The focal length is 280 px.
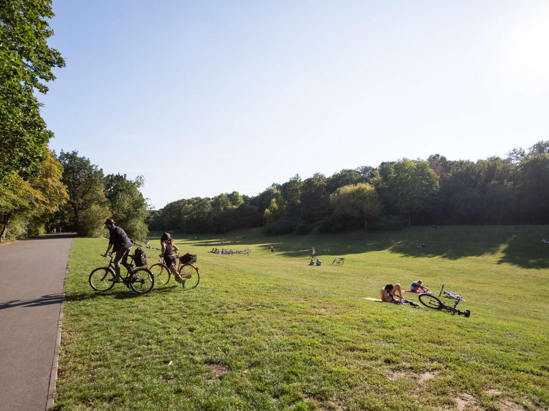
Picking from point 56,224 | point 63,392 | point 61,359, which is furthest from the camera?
point 56,224

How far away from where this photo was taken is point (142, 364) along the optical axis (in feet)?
15.3

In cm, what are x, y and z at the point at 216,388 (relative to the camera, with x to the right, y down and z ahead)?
(-85, 268, 408)

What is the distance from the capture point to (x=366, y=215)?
63.9 metres

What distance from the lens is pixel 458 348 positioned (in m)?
5.83

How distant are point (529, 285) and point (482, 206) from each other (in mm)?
46634

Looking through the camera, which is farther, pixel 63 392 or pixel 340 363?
pixel 340 363

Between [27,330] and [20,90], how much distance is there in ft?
37.6

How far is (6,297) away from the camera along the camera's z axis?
820 centimetres

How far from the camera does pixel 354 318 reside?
7365mm

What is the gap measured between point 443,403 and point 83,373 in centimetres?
537

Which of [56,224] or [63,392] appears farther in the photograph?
[56,224]

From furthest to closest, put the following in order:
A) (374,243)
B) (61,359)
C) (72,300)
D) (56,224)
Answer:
(56,224) → (374,243) → (72,300) → (61,359)

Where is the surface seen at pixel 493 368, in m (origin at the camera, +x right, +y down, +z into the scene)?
(3.83, 2.85, 5.07)

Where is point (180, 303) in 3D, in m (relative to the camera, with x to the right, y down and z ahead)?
(-2.72, 2.83, 8.05)

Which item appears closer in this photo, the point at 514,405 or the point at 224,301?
the point at 514,405

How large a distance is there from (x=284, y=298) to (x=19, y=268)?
1295 cm

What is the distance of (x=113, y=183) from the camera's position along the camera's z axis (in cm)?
6122

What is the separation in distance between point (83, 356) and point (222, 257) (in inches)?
968

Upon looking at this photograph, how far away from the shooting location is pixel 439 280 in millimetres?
21878

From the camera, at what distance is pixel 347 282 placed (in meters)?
16.8

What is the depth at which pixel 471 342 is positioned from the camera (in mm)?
6346

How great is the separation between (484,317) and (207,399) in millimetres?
10464
